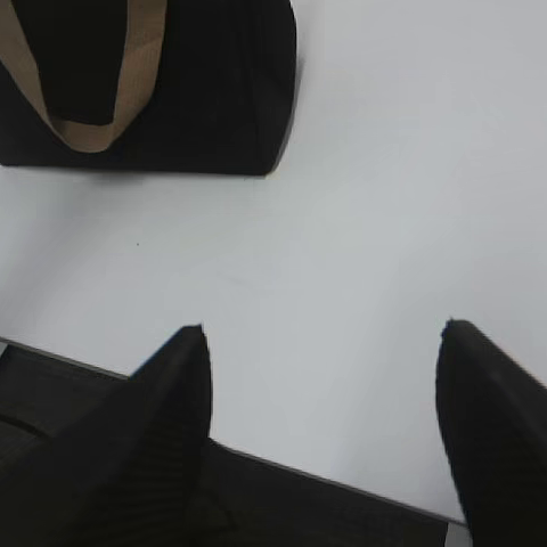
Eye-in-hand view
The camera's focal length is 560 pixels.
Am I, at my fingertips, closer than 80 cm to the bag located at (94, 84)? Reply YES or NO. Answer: YES
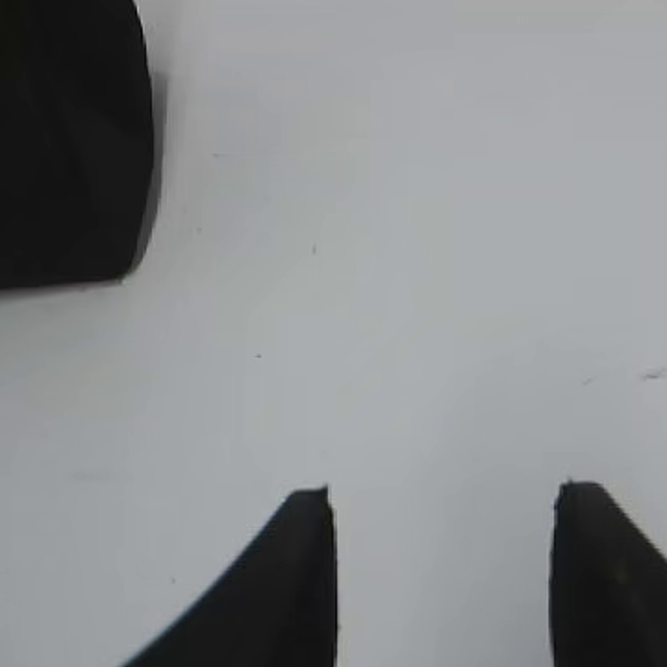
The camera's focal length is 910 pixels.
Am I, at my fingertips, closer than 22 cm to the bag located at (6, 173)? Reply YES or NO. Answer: NO
